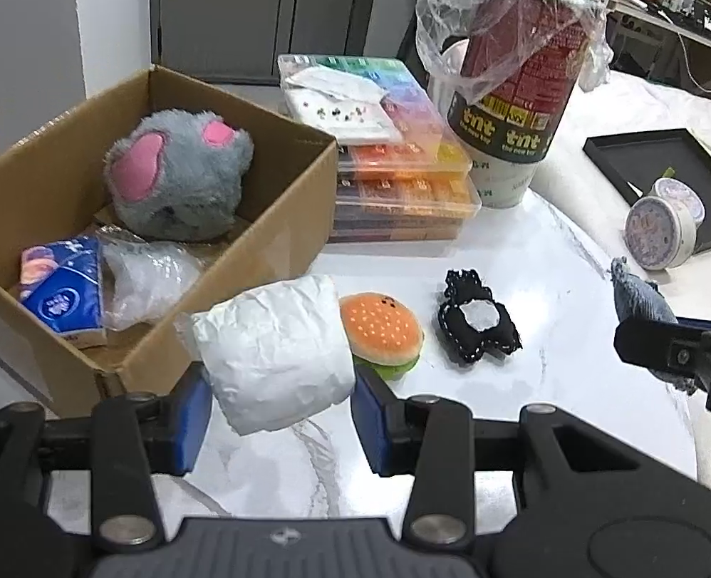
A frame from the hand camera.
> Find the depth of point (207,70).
Roughly 1.817 meters
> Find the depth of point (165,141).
Roughly 0.296 meters
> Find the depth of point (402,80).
Roughly 0.475 meters
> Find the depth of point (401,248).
Roughly 0.410 meters
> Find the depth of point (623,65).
Roughly 1.864 meters
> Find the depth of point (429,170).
Roughly 0.390 meters
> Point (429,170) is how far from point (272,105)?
Roughly 1.538 meters
